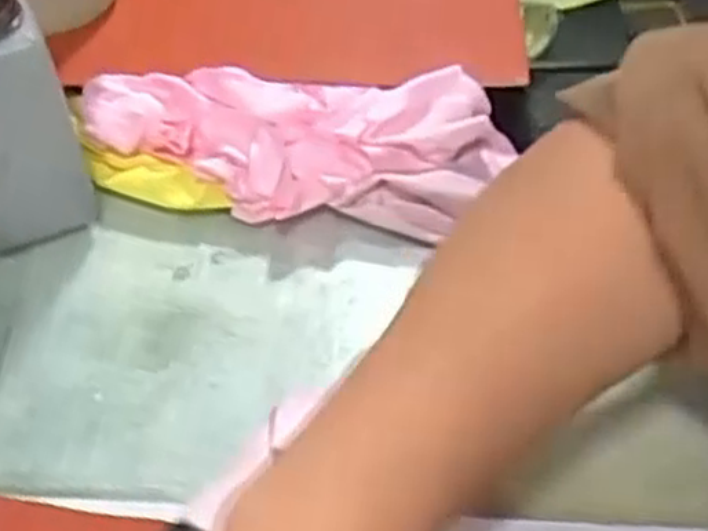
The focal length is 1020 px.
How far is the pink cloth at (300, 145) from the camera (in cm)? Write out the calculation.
Endpoints: (88, 139), (510, 139)
Real size ~ 19.9 cm
Apparent size = 510 - 88 = 422 px
Distance from the camera = focal length * real size / apparent size = 1020 * 19.9 / 422 = 48.1 cm
